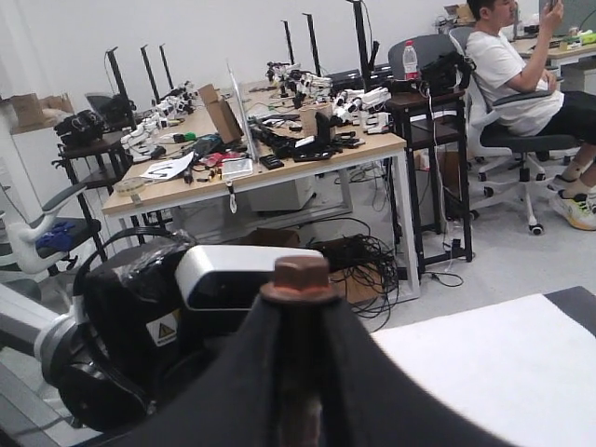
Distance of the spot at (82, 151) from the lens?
The depth is 241.5 cm.
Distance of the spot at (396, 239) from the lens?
The depth is 247.8 cm.
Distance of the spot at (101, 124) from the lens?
The depth is 254.9 cm.
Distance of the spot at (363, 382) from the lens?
The depth is 7.8 cm.
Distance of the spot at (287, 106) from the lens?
The depth is 303.2 cm.
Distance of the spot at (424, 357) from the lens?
The depth is 70.9 cm.
